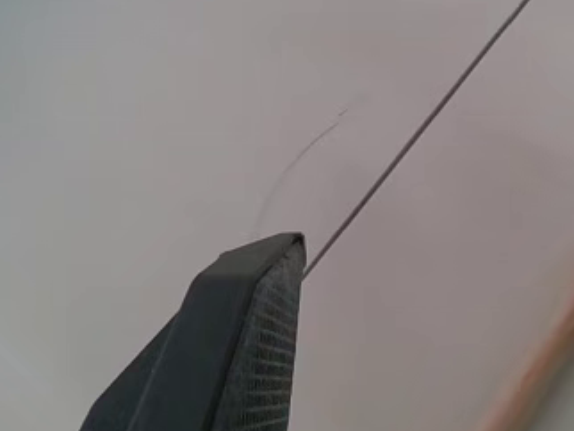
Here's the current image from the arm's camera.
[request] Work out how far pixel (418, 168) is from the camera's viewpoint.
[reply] It's 16 cm away.
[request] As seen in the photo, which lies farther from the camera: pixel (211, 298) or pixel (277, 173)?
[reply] Pixel (277, 173) lies farther out.
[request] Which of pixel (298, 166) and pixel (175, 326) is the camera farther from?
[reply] Pixel (298, 166) is the more distant one.
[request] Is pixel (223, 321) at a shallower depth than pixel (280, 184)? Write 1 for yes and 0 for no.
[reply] 1
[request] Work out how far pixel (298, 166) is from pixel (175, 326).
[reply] Around 10 cm.
